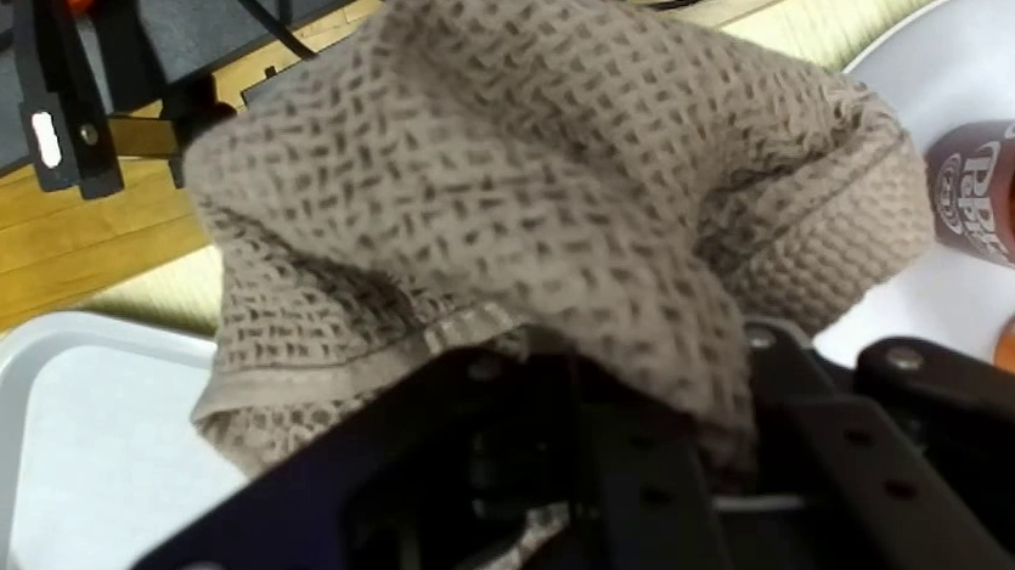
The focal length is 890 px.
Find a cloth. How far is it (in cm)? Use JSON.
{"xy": [513, 169], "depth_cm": 12.6}
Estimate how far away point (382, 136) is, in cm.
13.0
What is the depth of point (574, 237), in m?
0.120
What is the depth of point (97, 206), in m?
1.227
